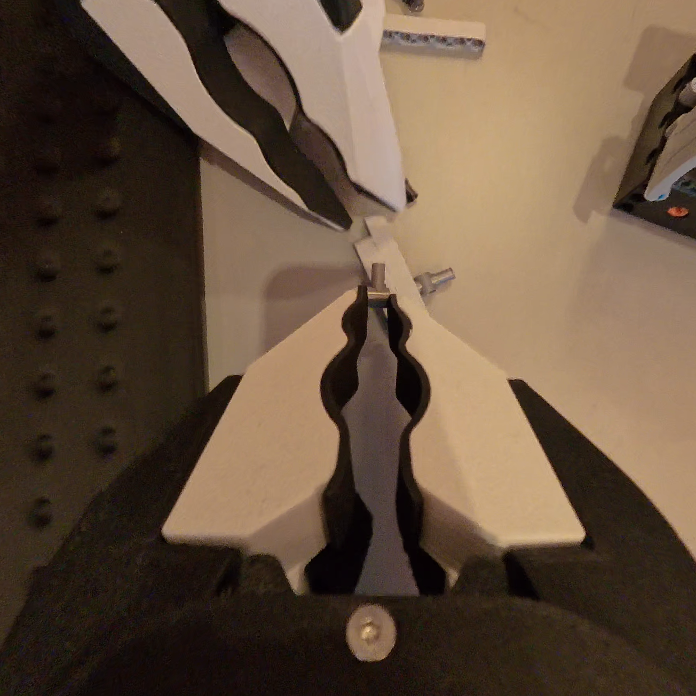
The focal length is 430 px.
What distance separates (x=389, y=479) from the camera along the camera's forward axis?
0.167 meters

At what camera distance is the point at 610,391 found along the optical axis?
0.163 m

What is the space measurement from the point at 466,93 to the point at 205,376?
0.165 meters

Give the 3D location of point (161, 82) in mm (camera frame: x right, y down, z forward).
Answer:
(-58, -84, 138)

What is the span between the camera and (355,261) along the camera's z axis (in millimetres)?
179

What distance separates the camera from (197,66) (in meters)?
0.129

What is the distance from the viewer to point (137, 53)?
132mm

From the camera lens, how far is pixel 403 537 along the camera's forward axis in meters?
0.162

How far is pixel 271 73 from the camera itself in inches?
6.18

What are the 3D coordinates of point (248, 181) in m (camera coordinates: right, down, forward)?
(-0.042, -0.073, 0.188)

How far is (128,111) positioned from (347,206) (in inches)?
3.68

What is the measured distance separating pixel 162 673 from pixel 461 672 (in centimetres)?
3.2

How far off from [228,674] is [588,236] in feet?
0.612

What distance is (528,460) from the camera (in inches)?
2.90

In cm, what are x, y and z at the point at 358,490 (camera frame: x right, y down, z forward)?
(0.5, 5.5, 16.8)

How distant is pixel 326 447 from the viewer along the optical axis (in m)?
0.079
